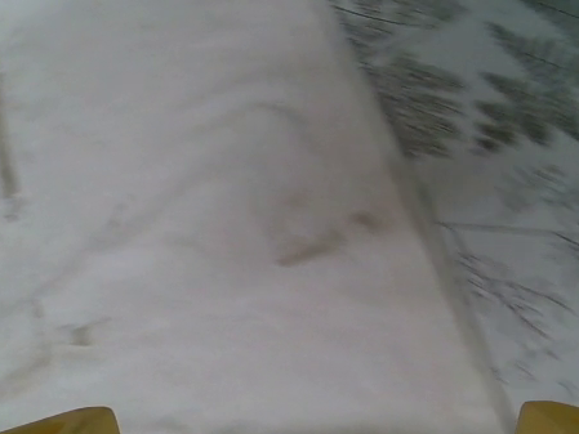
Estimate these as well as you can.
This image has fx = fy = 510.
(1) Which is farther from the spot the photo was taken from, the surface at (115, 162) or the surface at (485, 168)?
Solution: The surface at (115, 162).
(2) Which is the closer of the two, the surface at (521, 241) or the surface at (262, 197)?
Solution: The surface at (521, 241).
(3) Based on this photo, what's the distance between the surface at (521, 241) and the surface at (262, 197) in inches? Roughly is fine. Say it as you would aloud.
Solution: Four inches.
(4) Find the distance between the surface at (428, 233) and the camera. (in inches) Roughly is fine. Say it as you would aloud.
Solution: Seven inches.
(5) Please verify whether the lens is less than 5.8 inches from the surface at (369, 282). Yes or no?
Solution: No.
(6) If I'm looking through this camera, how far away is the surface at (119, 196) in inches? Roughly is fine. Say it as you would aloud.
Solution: Ten inches.
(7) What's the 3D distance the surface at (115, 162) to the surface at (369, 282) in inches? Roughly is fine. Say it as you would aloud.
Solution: Five inches.
